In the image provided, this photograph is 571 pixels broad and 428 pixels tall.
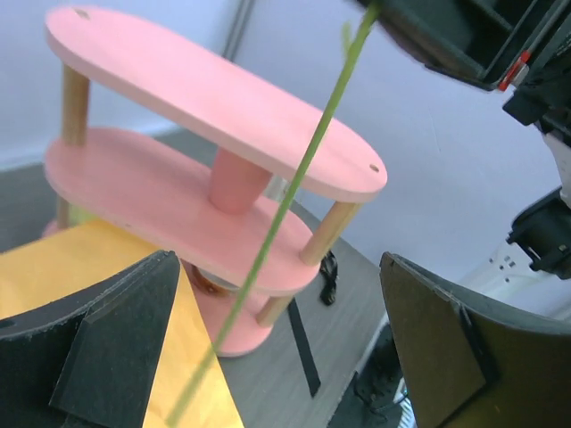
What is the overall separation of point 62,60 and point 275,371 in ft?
1.652

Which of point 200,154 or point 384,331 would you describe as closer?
point 384,331

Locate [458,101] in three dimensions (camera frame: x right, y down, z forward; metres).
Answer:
(0.351, -0.234, 0.709)

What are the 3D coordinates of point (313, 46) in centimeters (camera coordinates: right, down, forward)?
(6.5, -40.4, 83.2)

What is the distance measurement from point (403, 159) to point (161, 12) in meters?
0.611

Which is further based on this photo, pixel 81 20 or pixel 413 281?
pixel 81 20

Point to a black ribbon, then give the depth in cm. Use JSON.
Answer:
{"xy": [303, 342], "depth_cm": 63.0}

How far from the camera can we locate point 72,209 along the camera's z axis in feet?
1.574

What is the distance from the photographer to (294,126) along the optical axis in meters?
0.398

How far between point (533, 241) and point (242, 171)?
1.304ft

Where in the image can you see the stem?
(288, 195)

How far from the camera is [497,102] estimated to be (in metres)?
0.674

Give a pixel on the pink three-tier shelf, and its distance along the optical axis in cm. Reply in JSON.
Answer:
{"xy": [205, 124], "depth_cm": 32.1}

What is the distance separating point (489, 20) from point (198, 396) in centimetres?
50.2

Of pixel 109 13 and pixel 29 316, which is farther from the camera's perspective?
pixel 109 13

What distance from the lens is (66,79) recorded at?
15.62 inches

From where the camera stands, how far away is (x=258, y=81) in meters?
0.454

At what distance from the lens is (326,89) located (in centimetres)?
85.3

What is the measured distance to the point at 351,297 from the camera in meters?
0.773

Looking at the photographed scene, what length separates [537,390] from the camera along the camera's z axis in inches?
2.36
